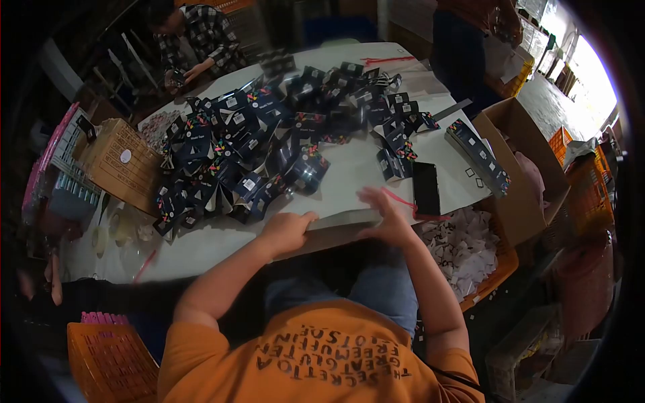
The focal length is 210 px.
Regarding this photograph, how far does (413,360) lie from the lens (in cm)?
21.2

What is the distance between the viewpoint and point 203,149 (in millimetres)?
444

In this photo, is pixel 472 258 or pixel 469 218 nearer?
pixel 472 258

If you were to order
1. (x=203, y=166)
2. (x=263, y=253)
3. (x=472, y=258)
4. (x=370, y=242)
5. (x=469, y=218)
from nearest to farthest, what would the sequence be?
(x=263, y=253) → (x=203, y=166) → (x=370, y=242) → (x=472, y=258) → (x=469, y=218)

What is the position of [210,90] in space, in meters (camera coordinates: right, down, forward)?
(-0.483, -0.522, 0.739)

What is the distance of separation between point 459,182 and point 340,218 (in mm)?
384

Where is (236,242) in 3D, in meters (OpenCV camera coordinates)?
(-0.212, 0.101, 0.516)

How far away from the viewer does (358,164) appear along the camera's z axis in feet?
1.784

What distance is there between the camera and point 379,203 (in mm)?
407

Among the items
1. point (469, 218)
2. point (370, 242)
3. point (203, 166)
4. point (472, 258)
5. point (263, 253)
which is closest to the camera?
point (263, 253)

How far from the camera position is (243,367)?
0.176 m

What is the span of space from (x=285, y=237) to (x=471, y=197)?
516 mm

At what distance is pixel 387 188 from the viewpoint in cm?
50.2

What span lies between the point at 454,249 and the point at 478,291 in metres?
0.229

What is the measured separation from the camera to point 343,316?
339mm

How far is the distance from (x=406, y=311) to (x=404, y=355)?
22.1 cm

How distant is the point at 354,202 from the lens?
1.662 ft

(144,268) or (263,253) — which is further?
(144,268)

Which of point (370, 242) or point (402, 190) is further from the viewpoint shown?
point (370, 242)

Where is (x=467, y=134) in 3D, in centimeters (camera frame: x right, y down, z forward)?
(47.0, -22.0, 48.5)

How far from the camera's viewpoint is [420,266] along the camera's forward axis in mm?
352

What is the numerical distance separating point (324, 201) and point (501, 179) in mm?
562

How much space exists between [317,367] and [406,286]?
1.077 feet
